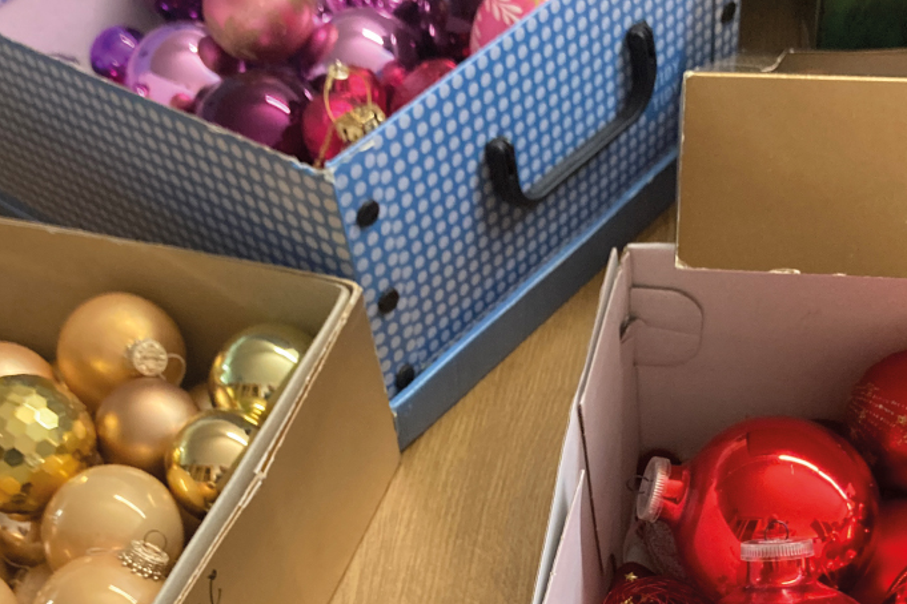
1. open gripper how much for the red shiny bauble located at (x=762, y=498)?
91 millimeters.
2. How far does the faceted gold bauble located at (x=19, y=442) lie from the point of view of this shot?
735 millimeters.
